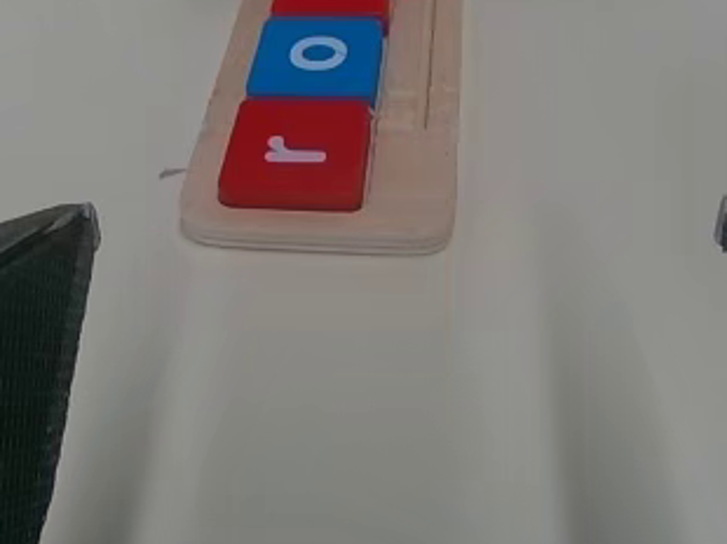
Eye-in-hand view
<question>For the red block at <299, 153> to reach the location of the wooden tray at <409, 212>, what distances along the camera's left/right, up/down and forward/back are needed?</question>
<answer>0.9 inches to the right, 0.5 inches down, 0.3 inches back</answer>
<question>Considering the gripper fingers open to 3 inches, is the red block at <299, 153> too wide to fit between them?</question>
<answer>Nope</answer>
